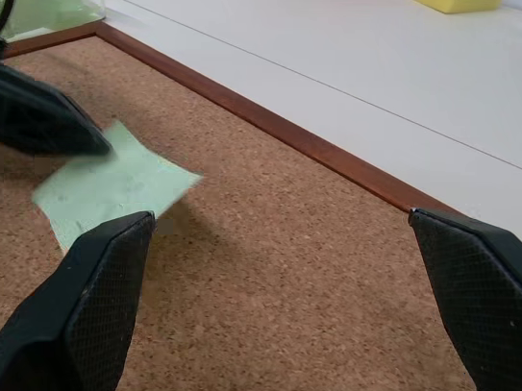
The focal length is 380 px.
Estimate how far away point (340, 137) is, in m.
0.239
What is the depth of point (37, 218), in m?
0.157
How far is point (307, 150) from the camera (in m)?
0.207
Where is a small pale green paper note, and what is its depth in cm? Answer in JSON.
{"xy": [94, 190], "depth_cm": 16.1}
